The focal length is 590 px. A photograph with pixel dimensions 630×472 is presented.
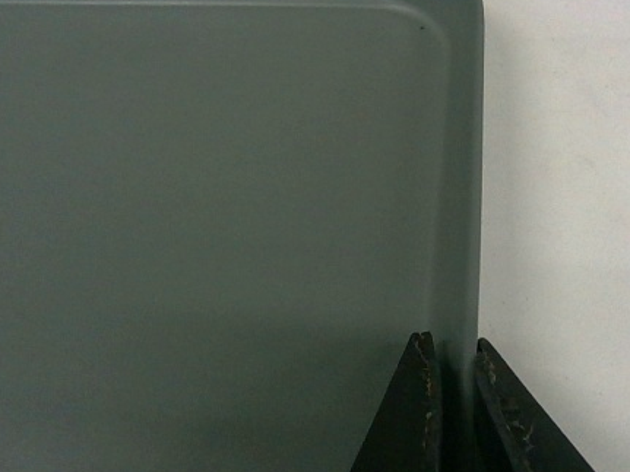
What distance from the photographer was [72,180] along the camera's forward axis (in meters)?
0.148

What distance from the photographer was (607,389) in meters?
0.105

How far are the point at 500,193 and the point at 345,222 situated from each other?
36 mm

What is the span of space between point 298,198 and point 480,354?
6.2 centimetres

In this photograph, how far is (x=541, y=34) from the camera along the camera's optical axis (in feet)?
0.521

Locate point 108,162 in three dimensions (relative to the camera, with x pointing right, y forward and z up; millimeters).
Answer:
(-50, 150, 18)

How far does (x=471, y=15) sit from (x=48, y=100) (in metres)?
0.117

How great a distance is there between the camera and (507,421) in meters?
0.075

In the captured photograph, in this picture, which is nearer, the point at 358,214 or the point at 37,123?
the point at 358,214

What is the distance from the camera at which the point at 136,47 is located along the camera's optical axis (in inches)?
6.93

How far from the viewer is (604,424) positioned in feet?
0.334

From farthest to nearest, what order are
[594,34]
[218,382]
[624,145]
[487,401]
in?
[594,34], [624,145], [218,382], [487,401]

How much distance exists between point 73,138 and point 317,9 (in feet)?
0.249

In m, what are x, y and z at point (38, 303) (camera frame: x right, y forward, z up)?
(-0.057, 0.129, -0.014)

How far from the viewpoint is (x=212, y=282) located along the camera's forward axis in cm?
12.5

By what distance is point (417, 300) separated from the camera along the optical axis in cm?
11.5

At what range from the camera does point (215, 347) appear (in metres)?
0.117

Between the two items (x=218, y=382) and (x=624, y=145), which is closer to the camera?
(x=218, y=382)

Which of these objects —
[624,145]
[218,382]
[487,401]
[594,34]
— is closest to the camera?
[487,401]

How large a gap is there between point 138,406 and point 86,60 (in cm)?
10.9

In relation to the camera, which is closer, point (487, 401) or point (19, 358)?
point (487, 401)

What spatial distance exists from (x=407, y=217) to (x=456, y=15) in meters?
0.065

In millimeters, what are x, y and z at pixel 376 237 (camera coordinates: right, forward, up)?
(13, 125, 0)
